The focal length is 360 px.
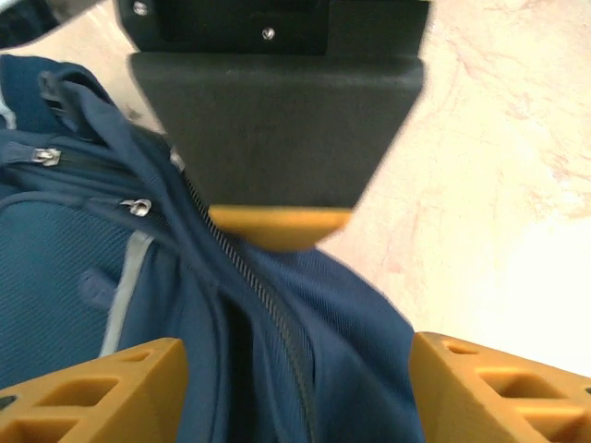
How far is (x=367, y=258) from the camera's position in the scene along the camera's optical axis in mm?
229

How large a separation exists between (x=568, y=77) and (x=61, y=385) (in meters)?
0.326

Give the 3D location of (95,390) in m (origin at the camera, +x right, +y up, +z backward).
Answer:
(-0.040, -0.035, -0.073)

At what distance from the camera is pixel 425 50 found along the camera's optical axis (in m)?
0.282

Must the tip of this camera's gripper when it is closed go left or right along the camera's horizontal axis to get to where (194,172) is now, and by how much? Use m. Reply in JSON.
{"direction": "left", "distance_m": 0.023}

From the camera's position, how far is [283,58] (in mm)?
73

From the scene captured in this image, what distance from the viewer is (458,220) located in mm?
226

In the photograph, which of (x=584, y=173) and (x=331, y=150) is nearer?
(x=331, y=150)

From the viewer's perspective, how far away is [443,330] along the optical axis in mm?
204

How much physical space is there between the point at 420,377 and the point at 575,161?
0.713 ft

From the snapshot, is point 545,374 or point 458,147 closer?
point 545,374

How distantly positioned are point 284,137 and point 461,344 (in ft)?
0.199

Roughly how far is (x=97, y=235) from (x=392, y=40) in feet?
0.501

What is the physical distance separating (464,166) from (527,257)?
0.225 feet

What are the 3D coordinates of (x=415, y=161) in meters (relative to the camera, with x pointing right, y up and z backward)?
(0.085, 0.039, -0.248)

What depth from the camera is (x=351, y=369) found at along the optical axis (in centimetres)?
13.3

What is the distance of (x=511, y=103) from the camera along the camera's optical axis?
9.84 inches

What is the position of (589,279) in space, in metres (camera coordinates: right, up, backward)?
(0.167, -0.034, -0.199)

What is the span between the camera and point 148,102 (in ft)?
0.243

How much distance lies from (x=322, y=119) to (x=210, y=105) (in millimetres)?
23

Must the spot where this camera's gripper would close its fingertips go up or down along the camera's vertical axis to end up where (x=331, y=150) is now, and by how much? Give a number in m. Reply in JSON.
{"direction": "up", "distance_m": 0.049}

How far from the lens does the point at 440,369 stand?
0.246 feet

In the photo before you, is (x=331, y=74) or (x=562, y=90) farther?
(x=562, y=90)

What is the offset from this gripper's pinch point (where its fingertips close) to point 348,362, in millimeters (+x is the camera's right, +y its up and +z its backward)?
(20, -19, -39)

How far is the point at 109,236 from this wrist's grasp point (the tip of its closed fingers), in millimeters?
114
